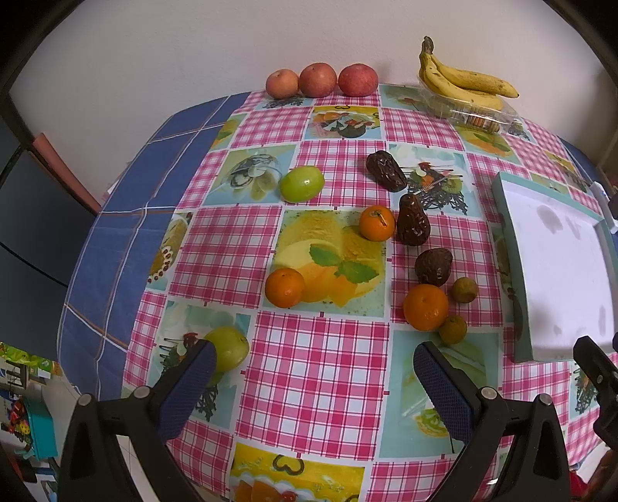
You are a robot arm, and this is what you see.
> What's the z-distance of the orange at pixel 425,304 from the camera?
16.8 centimeters
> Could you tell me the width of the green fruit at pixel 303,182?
4.9 centimeters
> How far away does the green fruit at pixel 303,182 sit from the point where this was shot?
23.4 centimeters
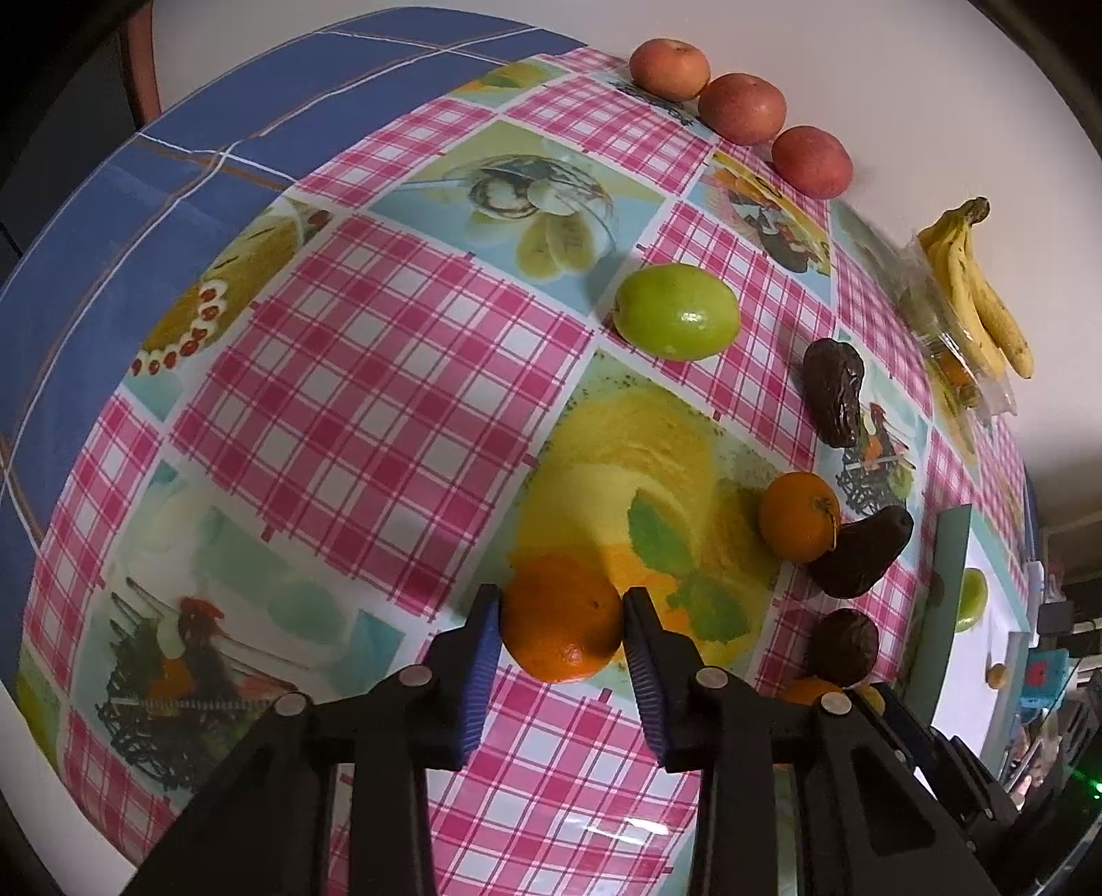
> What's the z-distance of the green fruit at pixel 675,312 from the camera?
13.5 centimeters
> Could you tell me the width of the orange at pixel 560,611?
3.2 centimeters
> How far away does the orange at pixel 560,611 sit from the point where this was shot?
10.0 centimeters
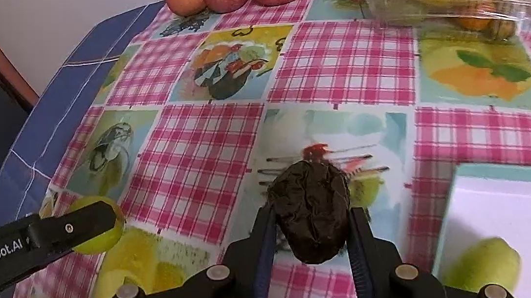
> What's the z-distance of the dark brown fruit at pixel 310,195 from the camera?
12.1 centimeters
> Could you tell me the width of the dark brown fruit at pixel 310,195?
3.1 centimeters
